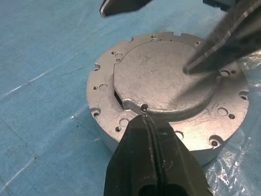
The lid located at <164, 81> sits 4.4 inches from the camera.
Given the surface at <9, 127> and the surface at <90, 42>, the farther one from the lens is the surface at <90, 42>.
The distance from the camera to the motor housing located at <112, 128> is 4.0 inches.
